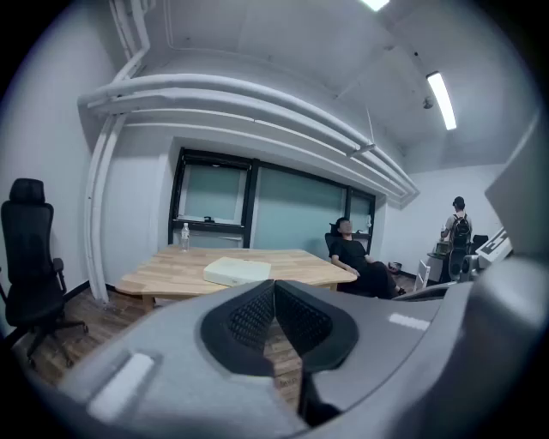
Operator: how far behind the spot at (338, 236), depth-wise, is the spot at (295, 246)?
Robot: 26 cm
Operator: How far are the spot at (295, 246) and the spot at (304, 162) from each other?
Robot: 119 cm
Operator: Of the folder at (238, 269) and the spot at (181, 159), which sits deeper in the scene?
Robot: the spot at (181, 159)
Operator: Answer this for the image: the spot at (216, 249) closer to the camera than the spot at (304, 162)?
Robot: yep
